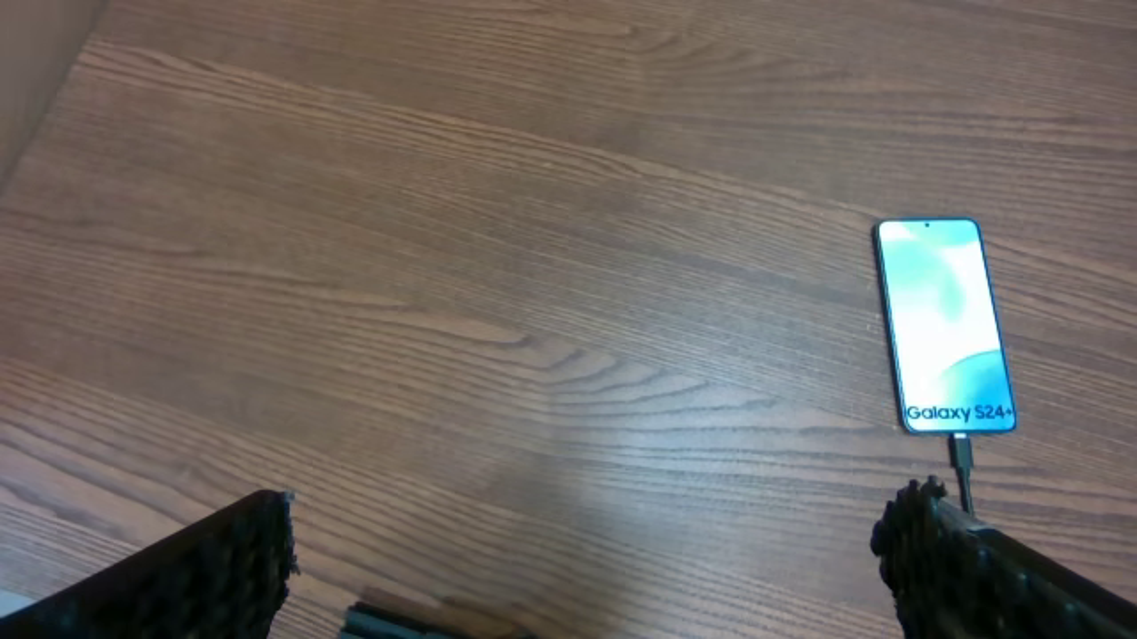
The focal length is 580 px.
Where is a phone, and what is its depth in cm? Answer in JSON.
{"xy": [949, 361], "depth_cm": 40.2}
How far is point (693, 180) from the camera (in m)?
0.452
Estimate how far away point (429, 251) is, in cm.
44.5
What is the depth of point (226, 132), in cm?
48.1
